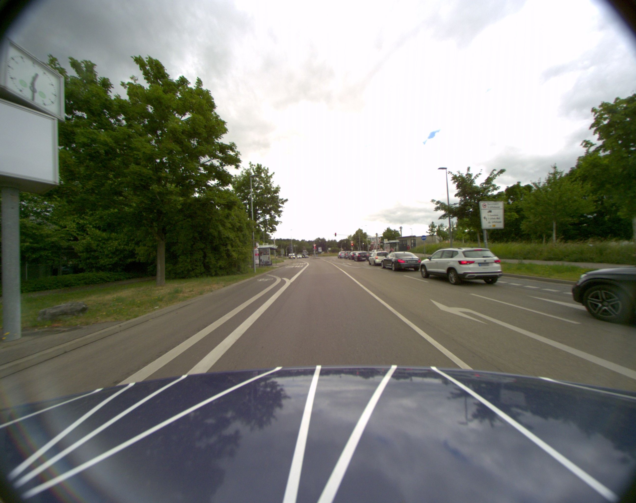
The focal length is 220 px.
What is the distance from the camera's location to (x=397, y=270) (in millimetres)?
15845

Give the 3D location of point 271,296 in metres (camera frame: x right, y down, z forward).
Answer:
(-1.92, 1.68, 8.96)

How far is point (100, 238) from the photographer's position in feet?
54.6

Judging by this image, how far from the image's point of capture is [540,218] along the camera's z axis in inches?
792

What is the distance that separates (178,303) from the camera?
728 centimetres

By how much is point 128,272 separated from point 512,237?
4404cm

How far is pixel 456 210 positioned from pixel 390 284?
9.38m

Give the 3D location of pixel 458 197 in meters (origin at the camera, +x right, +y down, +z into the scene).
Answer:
(9.73, -3.95, 15.62)

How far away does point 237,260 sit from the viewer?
1478 cm

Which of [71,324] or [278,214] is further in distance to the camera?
[278,214]

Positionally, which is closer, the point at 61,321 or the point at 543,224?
the point at 61,321

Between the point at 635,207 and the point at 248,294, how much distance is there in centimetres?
1470

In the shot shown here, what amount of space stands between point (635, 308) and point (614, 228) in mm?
23347

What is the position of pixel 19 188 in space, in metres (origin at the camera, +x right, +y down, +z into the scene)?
(-5.27, -1.15, 3.92)

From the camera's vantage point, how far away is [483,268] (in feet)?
29.2

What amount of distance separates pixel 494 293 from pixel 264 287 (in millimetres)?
9672

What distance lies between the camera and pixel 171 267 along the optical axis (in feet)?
46.4

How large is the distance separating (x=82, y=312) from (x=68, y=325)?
0.47 m

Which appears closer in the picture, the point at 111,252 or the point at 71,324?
the point at 71,324

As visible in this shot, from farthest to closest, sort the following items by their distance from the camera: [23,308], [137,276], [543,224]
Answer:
[543,224] → [137,276] → [23,308]

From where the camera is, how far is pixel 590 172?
8544 mm

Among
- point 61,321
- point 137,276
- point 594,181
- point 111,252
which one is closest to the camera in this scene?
point 61,321

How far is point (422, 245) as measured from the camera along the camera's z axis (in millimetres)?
43405
